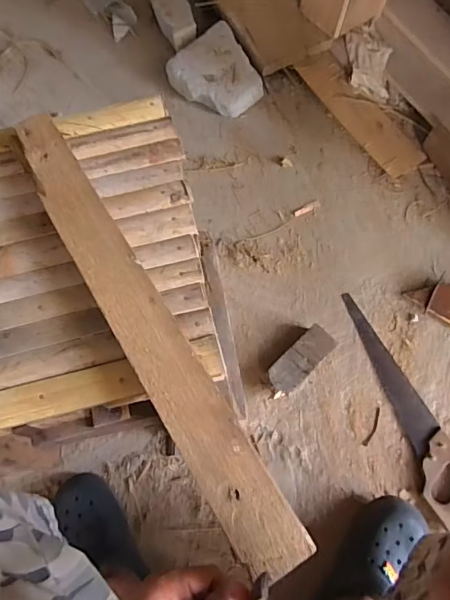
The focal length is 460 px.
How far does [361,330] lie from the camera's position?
87.9cm

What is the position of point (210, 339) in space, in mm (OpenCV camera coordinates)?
(-15, 41, 469)

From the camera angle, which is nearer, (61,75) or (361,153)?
(361,153)

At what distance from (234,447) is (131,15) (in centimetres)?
122.7

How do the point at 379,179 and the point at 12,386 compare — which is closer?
the point at 12,386

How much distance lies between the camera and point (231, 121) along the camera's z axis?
107.1cm

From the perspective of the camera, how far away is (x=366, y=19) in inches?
42.93

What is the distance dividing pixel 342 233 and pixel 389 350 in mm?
257

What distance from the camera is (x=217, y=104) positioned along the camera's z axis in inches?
41.47

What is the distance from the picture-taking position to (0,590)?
0.386 m

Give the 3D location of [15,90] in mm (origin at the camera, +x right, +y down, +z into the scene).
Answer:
(-517, -517, 1140)

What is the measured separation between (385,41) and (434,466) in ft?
2.992

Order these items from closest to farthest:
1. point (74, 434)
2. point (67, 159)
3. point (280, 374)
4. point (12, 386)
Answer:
1. point (12, 386)
2. point (67, 159)
3. point (74, 434)
4. point (280, 374)

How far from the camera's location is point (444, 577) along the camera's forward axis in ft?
0.806

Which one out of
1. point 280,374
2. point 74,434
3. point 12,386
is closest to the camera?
point 12,386

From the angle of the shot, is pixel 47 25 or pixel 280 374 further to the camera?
pixel 47 25

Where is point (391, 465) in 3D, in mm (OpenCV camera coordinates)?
(284, 283, 789)

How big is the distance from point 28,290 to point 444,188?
0.861 m

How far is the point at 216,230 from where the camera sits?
966mm

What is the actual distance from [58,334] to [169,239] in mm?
156

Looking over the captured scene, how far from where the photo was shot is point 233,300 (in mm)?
914

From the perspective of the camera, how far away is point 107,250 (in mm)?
469

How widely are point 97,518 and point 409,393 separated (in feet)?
1.862
